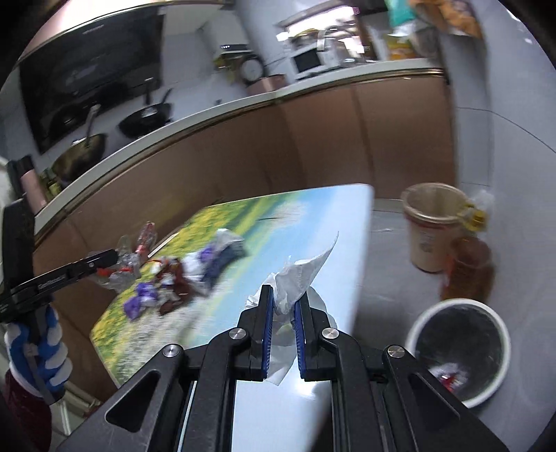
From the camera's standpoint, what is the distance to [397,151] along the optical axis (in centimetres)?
87.3

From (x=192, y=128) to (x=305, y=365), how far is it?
2.969ft

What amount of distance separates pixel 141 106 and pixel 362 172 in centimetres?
140.1

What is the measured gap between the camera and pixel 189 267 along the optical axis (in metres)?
0.40

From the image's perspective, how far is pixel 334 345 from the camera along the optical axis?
69mm

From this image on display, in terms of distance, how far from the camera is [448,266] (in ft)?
1.74

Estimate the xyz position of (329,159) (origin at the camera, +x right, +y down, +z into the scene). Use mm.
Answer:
(262, -440, 1137)

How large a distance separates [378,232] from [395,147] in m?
0.44

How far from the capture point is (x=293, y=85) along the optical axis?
94.5cm

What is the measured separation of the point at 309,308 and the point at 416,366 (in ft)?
0.18

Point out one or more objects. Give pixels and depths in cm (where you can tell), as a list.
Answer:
- white tissue (295, 274): 10.6 cm
- white trash bin (458, 351)

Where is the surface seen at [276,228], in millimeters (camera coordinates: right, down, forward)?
(-15, -17, 448)

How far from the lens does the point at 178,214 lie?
2.491ft

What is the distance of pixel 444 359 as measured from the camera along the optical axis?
0.38 metres

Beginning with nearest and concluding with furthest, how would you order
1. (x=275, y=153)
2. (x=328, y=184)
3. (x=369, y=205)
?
(x=369, y=205) → (x=275, y=153) → (x=328, y=184)

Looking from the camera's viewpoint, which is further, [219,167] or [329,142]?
[329,142]

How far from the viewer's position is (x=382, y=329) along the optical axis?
0.62m

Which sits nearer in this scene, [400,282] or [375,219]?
[400,282]
